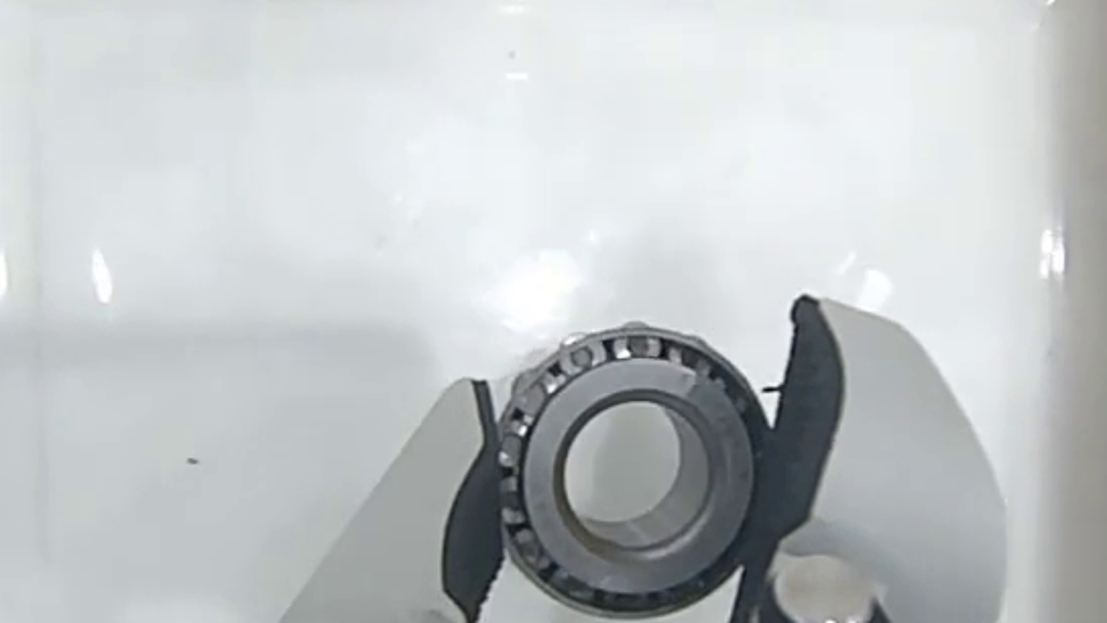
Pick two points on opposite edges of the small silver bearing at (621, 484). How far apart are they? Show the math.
Physical size ≈ 3.7 cm
Edge pixels: (595, 612), (653, 329)
Size in the image = √((653 - 595)² + (612 - 329)²) = 289 px
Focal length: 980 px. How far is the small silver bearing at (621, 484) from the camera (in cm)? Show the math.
Depth = focal length · physical size / size in the image = 980 · 3.7 / 289 = 12.5 cm
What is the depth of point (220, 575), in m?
0.141
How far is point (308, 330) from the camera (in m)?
0.142
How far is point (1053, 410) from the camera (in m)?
0.157
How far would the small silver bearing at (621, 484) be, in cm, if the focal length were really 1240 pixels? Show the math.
Depth = focal length · physical size / size in the image = 1240 · 3.7 / 289 = 15.9 cm
